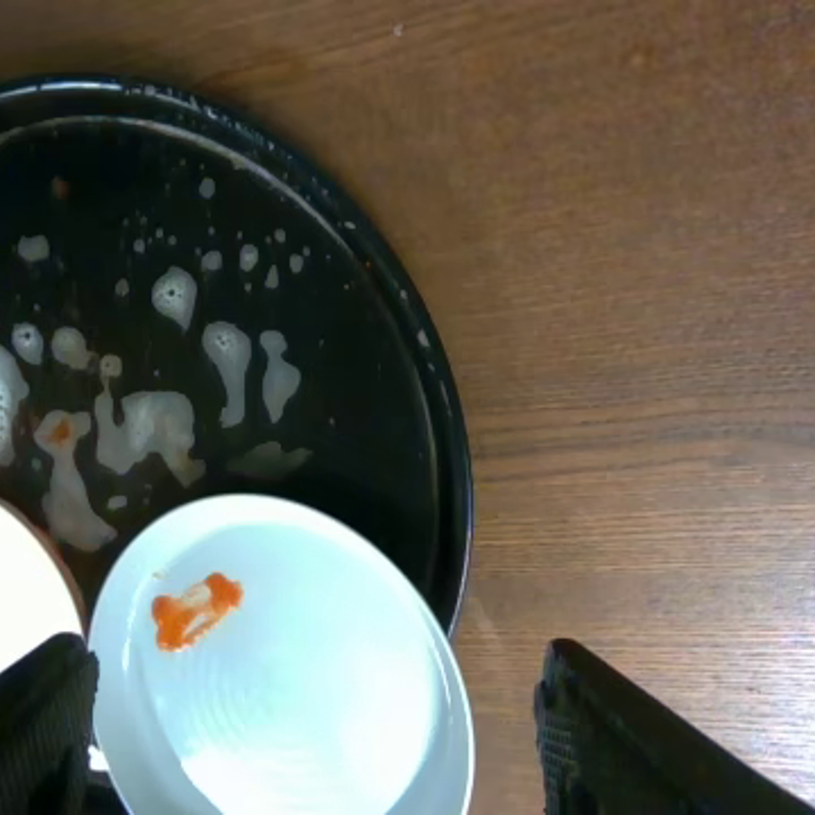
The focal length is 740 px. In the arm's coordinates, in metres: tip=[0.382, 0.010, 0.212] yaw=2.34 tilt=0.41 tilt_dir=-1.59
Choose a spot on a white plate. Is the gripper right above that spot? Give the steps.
White plate: at (304, 716)
Going straight down, the gripper lands at: (465, 424)
Offset right in the picture ≈ -0.067 m
Offset up in the picture ≈ -0.140 m
Picture right, in the arm's axes = (cos(yaw), sin(yaw)) = (cos(2.34), sin(2.34)) = (-0.696, 0.718)
Picture up, in the arm's axes = (-sin(yaw), cos(yaw)) = (-0.718, -0.696)
Move = offset right × picture right + offset up × picture up = -0.067 × (-0.696, 0.718) + (-0.140) × (-0.718, -0.696) = (0.147, 0.049) m
New position = tip + move = (0.382, 0.010) + (0.147, 0.049) = (0.529, 0.059) m
Length of the move = √(0.147² + 0.049²) = 0.155 m
Lined up (within 0.02 m)? 0.155 ≥ 0.02, so no
